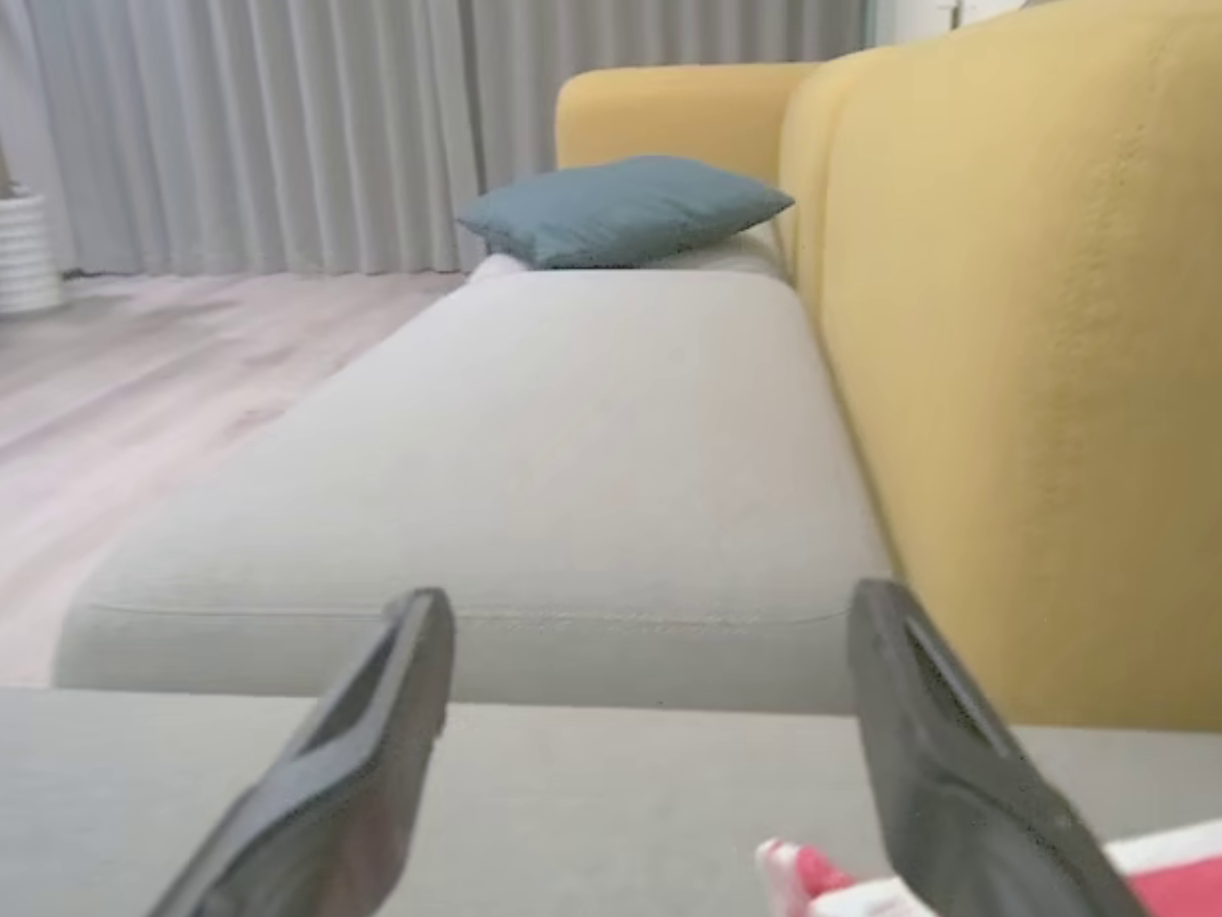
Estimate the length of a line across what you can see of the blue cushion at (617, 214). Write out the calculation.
True span ≈ 50.9 cm
Edge pixels: (484, 237), (771, 188)
Span in pixels = √((771 - 484)² + (237 - 188)²) = 291 px
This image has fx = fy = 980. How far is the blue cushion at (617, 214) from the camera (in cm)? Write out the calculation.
Distance from the camera = focal length × true span / span in pixels = 980 × 50.9 / 291 = 171.4 cm
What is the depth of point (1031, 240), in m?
0.477
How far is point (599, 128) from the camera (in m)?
2.710
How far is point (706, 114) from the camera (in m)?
2.617
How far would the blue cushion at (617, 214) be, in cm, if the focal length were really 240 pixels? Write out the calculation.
Distance from the camera = focal length × true span / span in pixels = 240 × 50.9 / 291 = 42.0 cm
